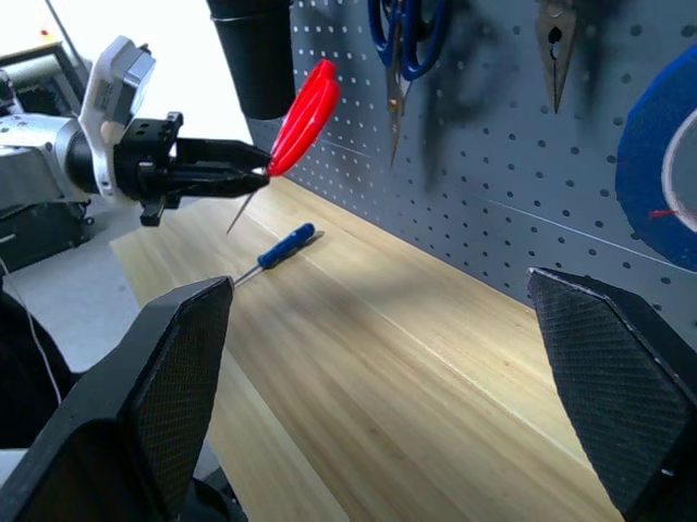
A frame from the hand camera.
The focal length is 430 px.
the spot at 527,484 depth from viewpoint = 28.3 cm.
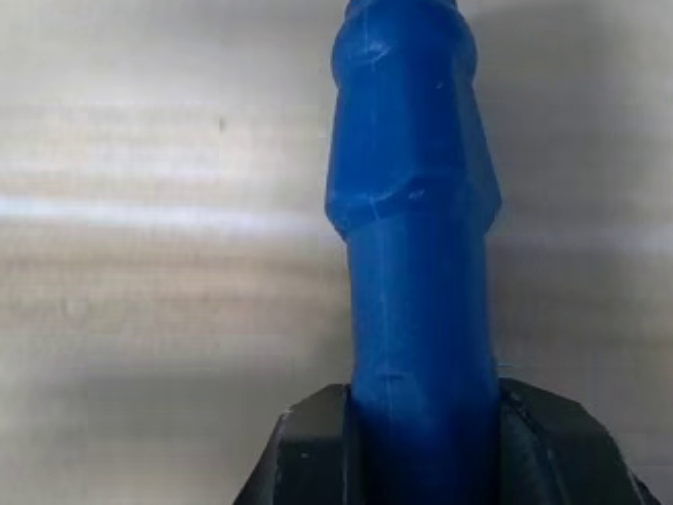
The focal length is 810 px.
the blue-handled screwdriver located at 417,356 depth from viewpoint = 8.8 cm.
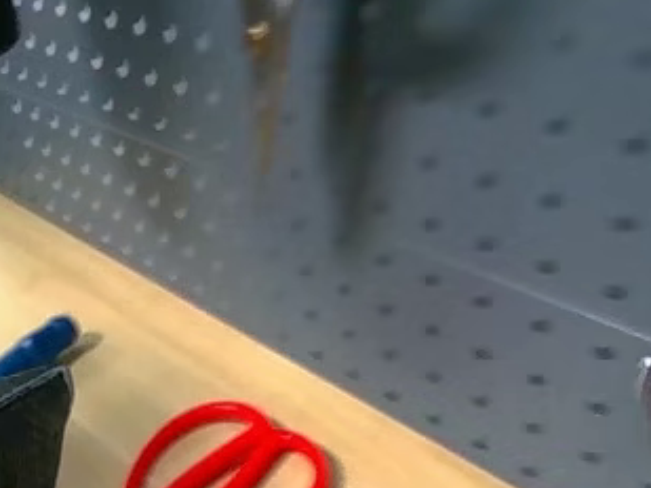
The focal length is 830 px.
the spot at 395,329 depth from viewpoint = 34.9 cm.
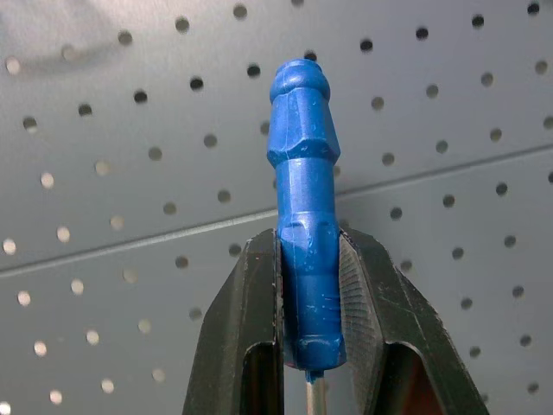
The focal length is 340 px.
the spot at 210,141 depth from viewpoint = 17.7 cm.
